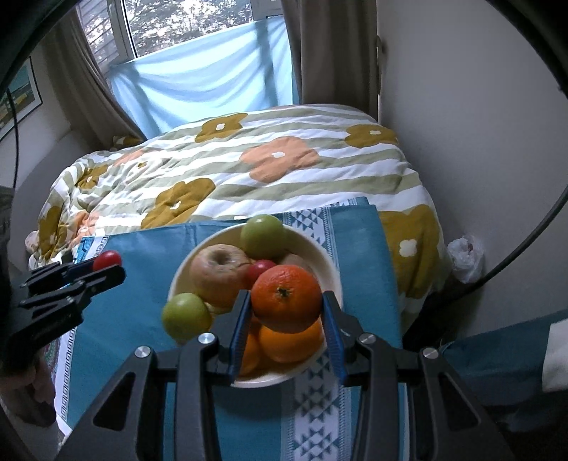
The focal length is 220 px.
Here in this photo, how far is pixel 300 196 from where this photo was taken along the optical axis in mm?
630

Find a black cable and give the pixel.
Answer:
(522,244)

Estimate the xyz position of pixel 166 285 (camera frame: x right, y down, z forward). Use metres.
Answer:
(-0.173, 0.064, 0.282)

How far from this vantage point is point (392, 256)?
471 millimetres

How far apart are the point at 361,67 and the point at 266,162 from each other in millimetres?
928

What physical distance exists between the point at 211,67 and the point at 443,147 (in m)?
1.384

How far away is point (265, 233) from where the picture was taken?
23.8 centimetres

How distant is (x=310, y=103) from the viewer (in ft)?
3.778

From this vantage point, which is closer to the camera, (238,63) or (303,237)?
(303,237)

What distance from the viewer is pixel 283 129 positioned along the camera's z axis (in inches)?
34.16

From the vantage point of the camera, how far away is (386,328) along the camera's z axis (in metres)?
0.208

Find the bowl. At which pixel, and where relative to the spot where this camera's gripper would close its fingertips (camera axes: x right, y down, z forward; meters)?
(328, 264), offset (0.048, -0.011, 0.109)

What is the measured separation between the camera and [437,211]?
2.471ft

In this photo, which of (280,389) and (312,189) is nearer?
(280,389)

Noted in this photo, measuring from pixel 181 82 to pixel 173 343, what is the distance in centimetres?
156.4

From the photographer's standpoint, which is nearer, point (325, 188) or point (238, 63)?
point (325, 188)

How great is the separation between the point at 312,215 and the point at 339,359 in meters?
0.265

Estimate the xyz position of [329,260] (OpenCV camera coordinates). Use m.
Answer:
(0.050, 0.020, 0.241)

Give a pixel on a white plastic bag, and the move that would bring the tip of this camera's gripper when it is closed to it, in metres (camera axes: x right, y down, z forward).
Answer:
(465, 255), offset (0.578, 0.008, 0.392)

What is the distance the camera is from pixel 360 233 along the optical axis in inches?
11.41
